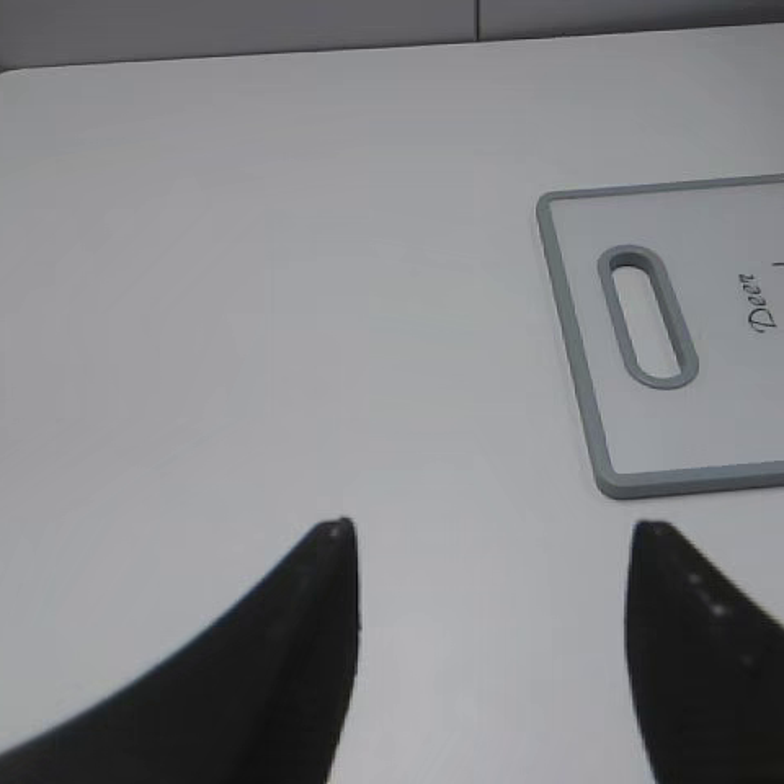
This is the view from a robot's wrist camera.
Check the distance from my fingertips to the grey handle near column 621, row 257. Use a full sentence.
The separation between the fingertips and the grey handle near column 621, row 257 measures 389mm.
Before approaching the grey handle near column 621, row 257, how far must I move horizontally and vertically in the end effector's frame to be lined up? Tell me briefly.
Move the gripper 82mm right and 34mm down.
